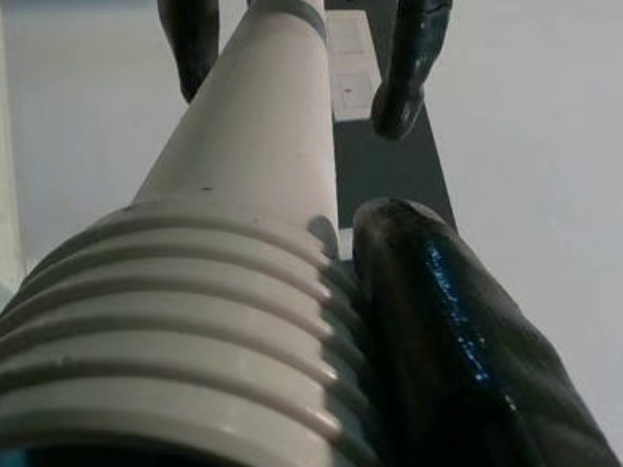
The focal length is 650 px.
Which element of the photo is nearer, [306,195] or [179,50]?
[306,195]

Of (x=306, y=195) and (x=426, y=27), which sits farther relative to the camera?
(x=426, y=27)

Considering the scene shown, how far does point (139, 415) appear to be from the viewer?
0.209ft

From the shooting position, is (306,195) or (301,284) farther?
(306,195)

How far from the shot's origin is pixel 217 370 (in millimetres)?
67

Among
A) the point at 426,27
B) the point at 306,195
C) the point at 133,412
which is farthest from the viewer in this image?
the point at 426,27

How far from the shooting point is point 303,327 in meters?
0.070

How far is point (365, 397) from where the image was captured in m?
0.069

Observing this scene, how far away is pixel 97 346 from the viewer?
0.223 feet

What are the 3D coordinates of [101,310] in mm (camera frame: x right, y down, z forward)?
(-23, 8, 70)

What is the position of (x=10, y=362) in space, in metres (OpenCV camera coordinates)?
(-0.032, 0.014, 0.069)

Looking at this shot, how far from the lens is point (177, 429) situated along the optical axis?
0.210ft

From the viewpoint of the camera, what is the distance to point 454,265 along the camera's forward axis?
71mm

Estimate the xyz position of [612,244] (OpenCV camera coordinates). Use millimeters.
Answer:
(393, 12, 870)

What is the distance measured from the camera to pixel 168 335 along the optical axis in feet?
0.226

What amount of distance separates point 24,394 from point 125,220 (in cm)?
2.1

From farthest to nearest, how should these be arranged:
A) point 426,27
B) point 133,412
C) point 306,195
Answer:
point 426,27 → point 306,195 → point 133,412

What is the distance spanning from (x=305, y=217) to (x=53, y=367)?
4.0 centimetres

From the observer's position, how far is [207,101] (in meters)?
0.122

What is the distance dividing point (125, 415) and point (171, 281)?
1.5 cm

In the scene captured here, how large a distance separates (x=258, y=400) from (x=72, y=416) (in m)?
0.018

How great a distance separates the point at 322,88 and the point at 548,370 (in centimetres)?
9.3
